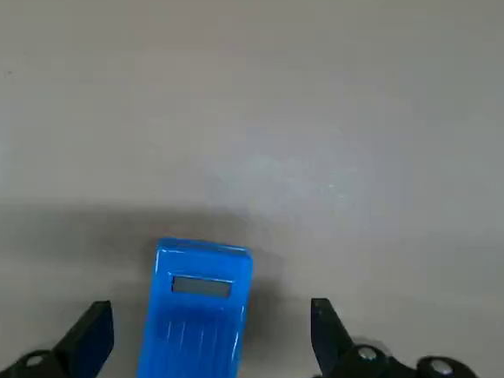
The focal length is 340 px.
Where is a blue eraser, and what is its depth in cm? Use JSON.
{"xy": [202, 278], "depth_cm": 17.3}
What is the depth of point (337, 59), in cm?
21.6
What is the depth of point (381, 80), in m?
0.216
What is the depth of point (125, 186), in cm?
20.7
